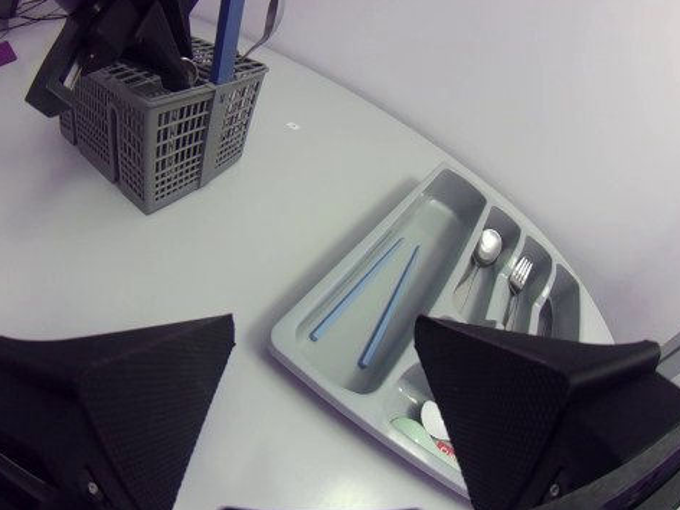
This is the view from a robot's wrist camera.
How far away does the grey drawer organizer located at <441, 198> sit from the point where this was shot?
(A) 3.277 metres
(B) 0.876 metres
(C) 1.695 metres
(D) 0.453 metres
(D)
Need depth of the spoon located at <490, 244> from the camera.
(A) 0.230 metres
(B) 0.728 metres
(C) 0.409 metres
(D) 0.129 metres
(C)
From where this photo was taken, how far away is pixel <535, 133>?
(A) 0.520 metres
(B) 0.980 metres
(A)
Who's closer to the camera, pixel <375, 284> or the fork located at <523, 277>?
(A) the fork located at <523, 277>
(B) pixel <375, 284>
(B)
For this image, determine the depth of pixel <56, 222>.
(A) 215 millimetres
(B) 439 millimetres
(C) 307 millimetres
(A)
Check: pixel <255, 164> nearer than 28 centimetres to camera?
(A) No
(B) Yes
(A)
